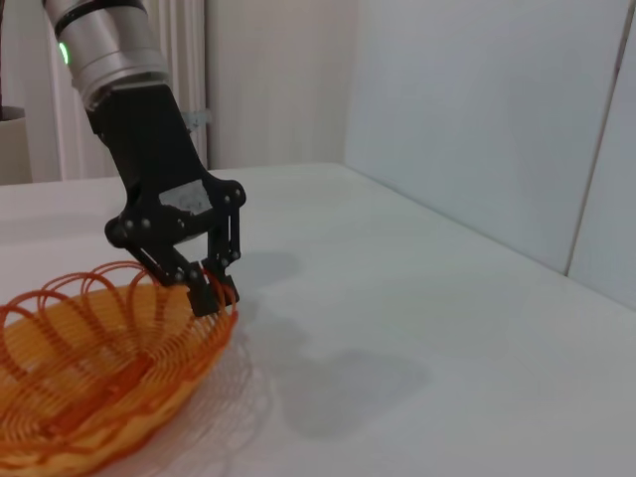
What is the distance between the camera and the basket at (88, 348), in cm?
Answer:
35.1 centimeters.
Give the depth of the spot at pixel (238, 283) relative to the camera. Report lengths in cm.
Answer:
It's 47.4 centimeters away.
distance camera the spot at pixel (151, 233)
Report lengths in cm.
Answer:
That's 29.9 centimeters.
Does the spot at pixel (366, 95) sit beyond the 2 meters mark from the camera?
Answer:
no
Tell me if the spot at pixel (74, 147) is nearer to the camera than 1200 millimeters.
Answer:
no
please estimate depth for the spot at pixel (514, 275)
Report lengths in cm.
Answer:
52.1 centimeters or so.
